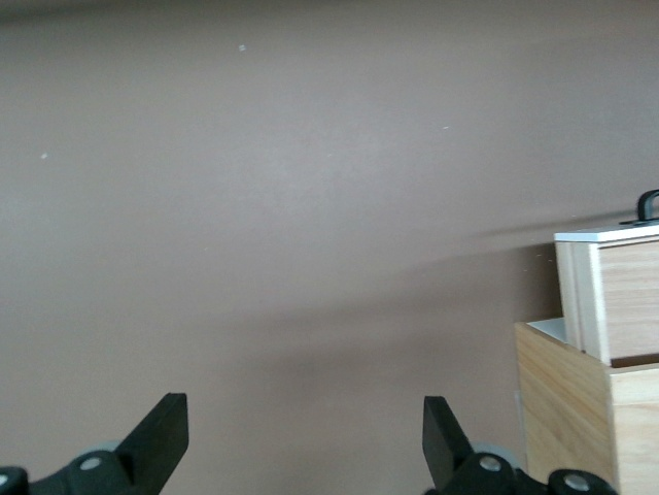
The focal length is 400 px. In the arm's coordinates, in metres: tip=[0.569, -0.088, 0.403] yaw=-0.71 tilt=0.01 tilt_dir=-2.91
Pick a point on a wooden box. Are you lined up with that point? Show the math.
Wooden box: at (608, 265)
Where the gripper would land: (328, 266)
Offset right in the image ≈ 0.297 m
Offset up in the image ≈ 0.018 m
Image right, in the arm's axes = (cos(yaw), sin(yaw)) = (cos(-0.71), sin(-0.71)) = (0.758, -0.652)
Image up, in the arm's axes = (-sin(yaw), cos(yaw)) = (0.652, 0.758)
Move = offset right × image right + offset up × image up = 0.297 × (0.758, -0.652) + 0.018 × (0.652, 0.758) = (0.237, -0.180) m
Goal = tip + move = (0.569, -0.088) + (0.237, -0.180) = (0.806, -0.268) m
Distance to move = √(0.237² + (-0.180)²) = 0.298 m
Lined up (within 0.02 m)? 0.298 ≥ 0.02, so no
